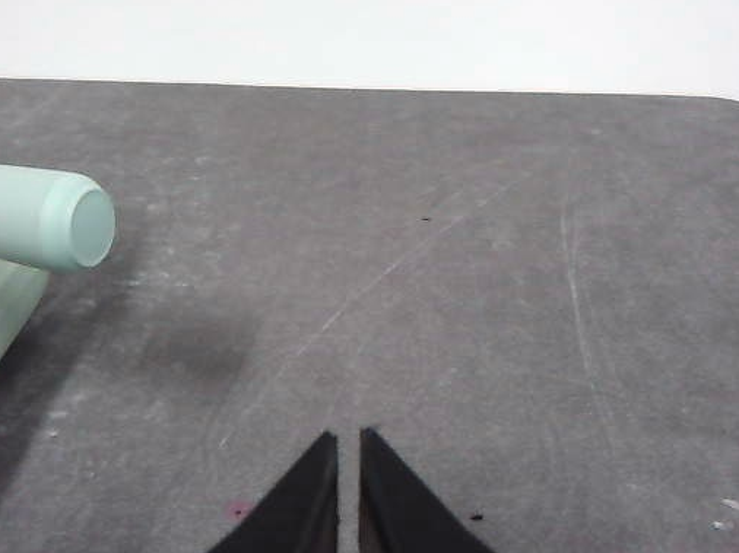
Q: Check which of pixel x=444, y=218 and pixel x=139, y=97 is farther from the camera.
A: pixel x=139, y=97
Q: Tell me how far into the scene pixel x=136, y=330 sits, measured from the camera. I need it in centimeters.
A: 33.5
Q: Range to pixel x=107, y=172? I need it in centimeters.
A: 49.2
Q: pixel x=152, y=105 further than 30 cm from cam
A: yes
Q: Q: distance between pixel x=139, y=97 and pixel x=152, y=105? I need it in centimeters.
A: 3.0
